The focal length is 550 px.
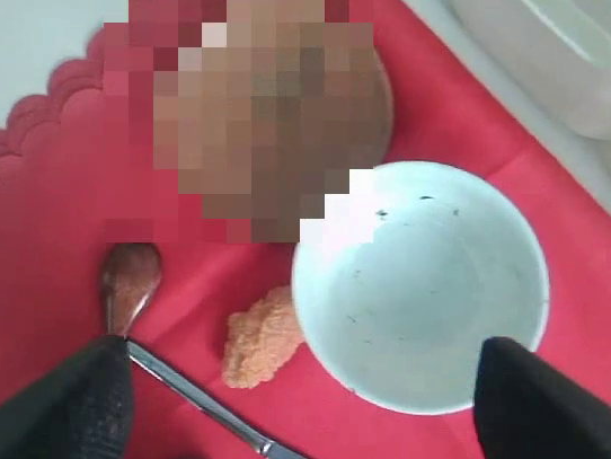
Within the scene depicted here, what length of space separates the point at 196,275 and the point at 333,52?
166 millimetres

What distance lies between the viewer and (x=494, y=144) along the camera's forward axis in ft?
1.074

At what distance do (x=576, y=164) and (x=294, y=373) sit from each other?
0.210 m

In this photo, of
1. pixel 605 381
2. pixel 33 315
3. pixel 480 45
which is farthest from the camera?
pixel 33 315

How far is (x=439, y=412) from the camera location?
276 millimetres

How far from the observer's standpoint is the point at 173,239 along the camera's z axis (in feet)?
1.184

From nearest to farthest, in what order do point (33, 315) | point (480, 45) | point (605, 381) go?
point (605, 381)
point (480, 45)
point (33, 315)

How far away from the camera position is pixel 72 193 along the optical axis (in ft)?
1.228

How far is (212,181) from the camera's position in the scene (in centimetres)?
35.6

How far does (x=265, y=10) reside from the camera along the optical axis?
0.360 meters

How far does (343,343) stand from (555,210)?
14.3 cm

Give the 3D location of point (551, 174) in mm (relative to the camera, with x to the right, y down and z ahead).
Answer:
(141, -32, 321)

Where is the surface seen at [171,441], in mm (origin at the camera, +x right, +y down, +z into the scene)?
(-83, 132, 350)

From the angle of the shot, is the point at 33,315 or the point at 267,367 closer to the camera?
the point at 267,367

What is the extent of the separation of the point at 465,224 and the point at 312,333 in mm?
107

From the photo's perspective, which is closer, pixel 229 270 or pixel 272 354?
pixel 272 354

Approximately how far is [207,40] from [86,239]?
6.09 inches

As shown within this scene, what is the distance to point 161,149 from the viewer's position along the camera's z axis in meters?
0.365

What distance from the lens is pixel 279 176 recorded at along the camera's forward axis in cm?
34.9

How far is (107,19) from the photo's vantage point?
0.383 metres

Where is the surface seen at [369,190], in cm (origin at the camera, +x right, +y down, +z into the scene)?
(3.5, -2.2, 30.8)

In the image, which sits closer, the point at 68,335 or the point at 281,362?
the point at 281,362

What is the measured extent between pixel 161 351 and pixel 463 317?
0.188 meters
